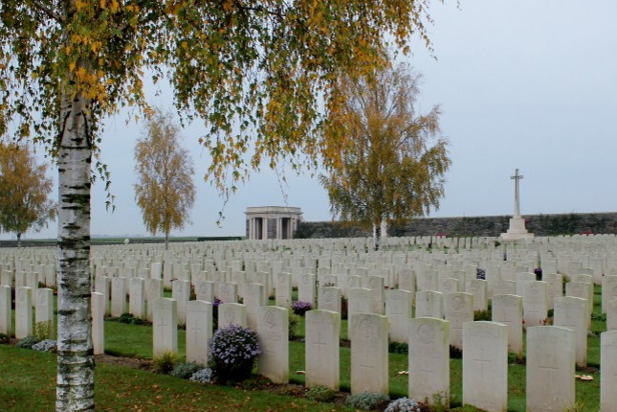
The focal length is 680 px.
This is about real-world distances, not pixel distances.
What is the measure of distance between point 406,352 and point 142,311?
6154mm

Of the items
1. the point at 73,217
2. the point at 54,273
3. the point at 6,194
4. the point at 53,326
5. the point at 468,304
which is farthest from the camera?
the point at 6,194

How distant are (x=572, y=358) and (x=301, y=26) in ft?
14.0

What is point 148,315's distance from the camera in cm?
1417

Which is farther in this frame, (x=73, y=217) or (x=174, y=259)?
(x=174, y=259)

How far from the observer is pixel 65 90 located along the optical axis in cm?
575

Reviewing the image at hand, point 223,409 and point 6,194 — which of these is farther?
point 6,194

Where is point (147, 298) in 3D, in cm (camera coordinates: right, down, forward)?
(-335, 193, 1441)

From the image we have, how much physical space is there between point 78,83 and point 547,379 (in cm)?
513

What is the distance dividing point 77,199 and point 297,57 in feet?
8.38

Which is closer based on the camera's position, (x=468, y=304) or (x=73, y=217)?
(x=73, y=217)

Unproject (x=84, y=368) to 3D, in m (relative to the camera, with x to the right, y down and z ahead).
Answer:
(-2.06, 1.50, 6.41)

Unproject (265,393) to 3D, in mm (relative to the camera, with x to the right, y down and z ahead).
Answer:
(-516, 2271, 8255)

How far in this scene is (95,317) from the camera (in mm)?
11011

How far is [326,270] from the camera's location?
55.5ft

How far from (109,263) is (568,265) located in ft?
43.5

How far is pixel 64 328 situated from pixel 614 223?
45.8m

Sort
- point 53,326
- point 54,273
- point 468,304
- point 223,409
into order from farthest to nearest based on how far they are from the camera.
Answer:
point 54,273
point 53,326
point 468,304
point 223,409

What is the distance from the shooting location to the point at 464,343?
23.5 ft

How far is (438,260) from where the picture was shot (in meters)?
19.1

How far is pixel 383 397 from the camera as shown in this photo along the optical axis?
299 inches

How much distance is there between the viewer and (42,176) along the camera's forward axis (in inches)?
1663

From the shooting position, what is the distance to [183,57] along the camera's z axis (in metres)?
6.50
